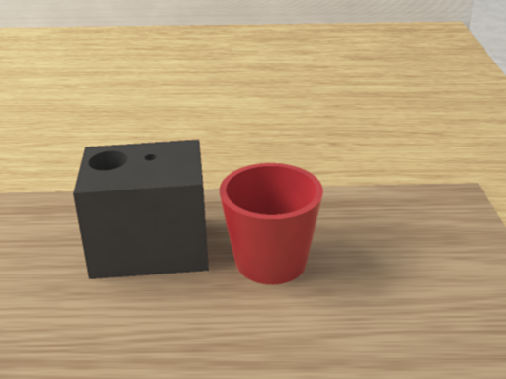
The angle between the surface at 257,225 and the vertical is 8°.
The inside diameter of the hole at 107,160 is 1.2 inches.
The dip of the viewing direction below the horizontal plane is 33°.
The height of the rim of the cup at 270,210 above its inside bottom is 2.3 inches.
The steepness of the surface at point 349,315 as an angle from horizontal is 0°.
